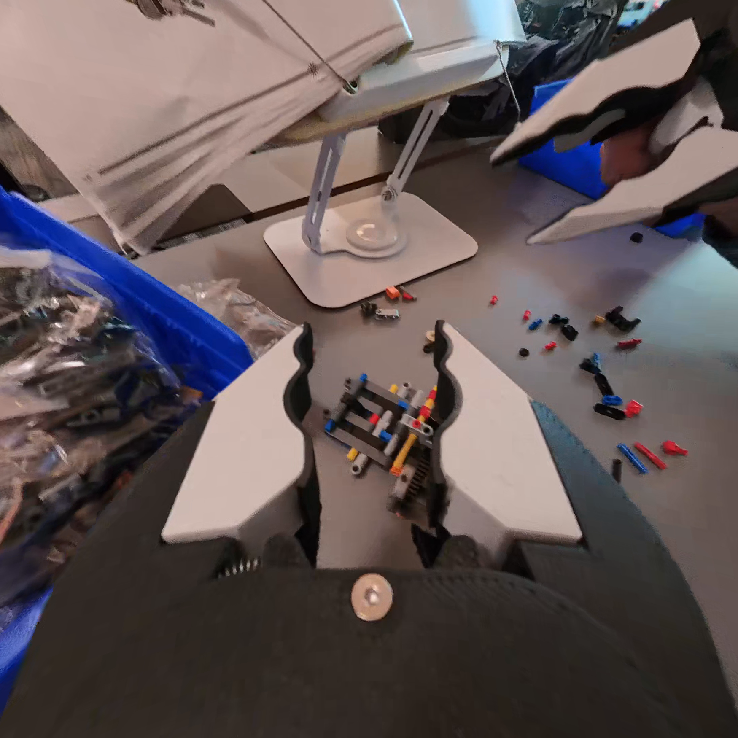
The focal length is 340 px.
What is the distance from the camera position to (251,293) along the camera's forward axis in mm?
352

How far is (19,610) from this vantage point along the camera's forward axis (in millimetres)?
179

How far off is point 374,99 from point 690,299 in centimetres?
40.3

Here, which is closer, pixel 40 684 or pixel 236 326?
pixel 40 684

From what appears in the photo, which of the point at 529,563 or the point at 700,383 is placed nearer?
the point at 529,563

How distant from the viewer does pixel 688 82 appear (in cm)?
17.4

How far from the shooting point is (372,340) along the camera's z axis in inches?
12.64

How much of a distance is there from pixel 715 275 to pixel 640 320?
16.8cm

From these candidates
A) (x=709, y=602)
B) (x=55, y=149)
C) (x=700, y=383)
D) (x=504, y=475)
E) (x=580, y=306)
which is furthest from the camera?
(x=580, y=306)

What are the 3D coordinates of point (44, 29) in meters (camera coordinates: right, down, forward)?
(-0.149, -0.156, 0.154)

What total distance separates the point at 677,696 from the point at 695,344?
41.3 centimetres

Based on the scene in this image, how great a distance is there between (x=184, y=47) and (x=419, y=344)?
0.820ft

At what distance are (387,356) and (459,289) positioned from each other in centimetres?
12.6

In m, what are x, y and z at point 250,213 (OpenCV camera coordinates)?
(-0.153, -0.203, 0.438)

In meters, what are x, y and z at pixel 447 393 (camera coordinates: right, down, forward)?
(0.024, 0.007, 0.101)

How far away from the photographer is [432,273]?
1.257 ft

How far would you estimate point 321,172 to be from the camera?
0.297m

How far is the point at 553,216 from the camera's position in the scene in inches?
18.45

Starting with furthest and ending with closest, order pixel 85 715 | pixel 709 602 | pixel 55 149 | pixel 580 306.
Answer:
pixel 580 306, pixel 709 602, pixel 55 149, pixel 85 715

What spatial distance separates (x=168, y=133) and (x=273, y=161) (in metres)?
0.407

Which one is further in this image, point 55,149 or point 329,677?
point 55,149

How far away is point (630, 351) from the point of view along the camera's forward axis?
327 millimetres

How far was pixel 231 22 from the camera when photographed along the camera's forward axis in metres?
0.179
